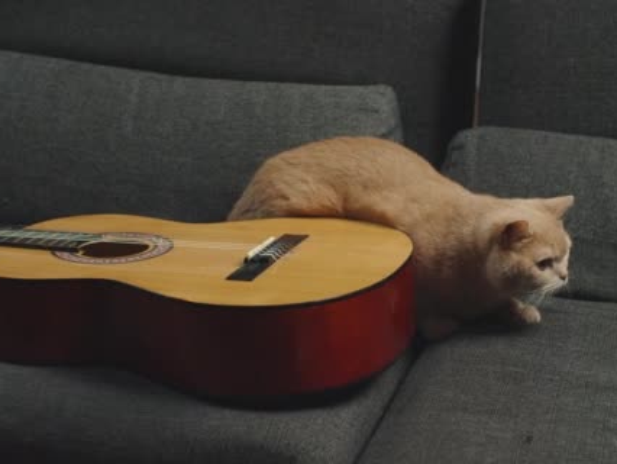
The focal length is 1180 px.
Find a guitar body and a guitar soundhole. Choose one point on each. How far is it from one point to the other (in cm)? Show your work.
Guitar body: pixel (202, 306), depth ≈ 114.0 cm
Guitar soundhole: pixel (119, 248), depth ≈ 134.3 cm
Difference in the image plane ≈ 13.4 cm
Depth difference = 134.3 − 114.0 = 20.3 cm
Total distance = √(difference in the image plane² + depth difference²) = √(13.4² + 20.3²) = 24.3 cm
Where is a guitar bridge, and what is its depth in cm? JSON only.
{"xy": [265, 255], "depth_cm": 125.7}
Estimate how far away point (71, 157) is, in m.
1.586
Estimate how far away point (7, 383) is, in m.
1.207
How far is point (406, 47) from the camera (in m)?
1.594
